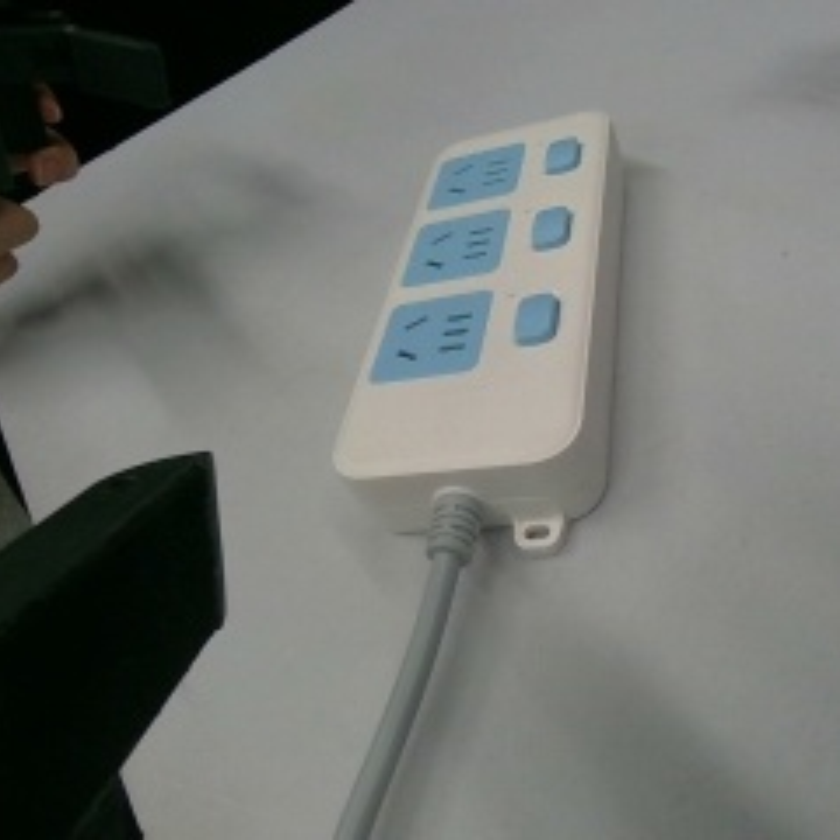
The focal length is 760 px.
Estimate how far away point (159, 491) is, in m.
0.080
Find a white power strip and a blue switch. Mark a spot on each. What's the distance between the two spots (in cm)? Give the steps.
White power strip: at (477, 407), depth ≈ 20.0 cm
Blue switch: at (537, 327), depth ≈ 21.0 cm
Gap in the image plane ≈ 2.7 cm
Depth gap = 21.0 − 20.0 = 1.0 cm
Straight-line distance = √(gap in the image plane² + depth gap²) = √(2.7² + 1.0²) = 2.9 cm
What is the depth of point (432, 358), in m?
0.219
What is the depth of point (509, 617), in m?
0.191
